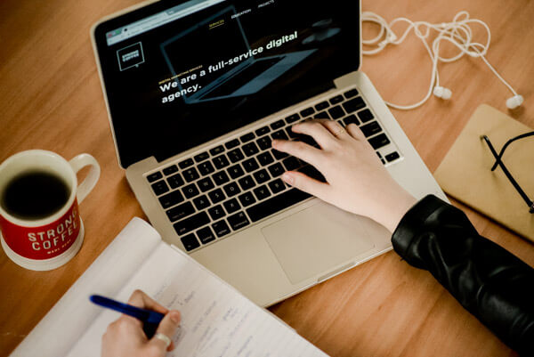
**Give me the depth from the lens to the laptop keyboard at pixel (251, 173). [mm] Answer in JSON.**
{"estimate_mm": 905}

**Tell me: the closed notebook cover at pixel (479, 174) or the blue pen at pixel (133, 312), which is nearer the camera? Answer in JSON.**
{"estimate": "blue pen"}

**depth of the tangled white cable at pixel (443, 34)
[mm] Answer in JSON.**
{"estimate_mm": 1019}

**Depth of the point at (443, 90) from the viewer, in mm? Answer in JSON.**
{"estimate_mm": 965}

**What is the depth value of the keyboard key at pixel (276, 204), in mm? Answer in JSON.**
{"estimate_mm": 897}

